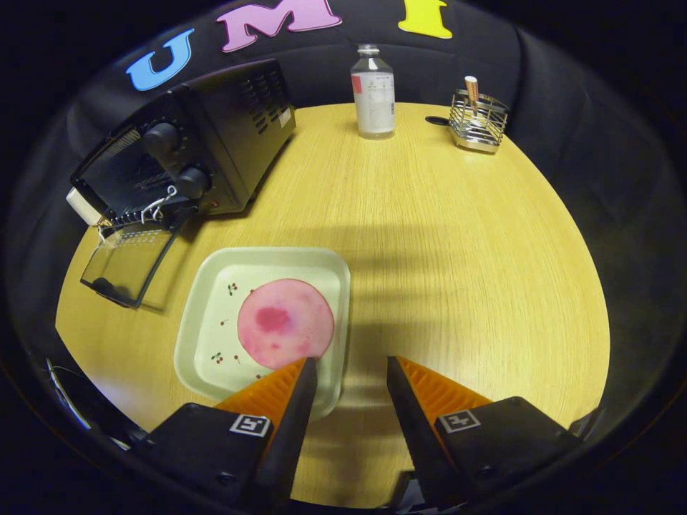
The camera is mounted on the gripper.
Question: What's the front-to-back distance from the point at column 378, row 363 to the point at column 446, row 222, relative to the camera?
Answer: 6.7 centimeters.

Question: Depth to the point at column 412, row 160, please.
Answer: 29.4 centimeters.

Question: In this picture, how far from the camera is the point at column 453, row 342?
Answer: 15.7 centimeters.

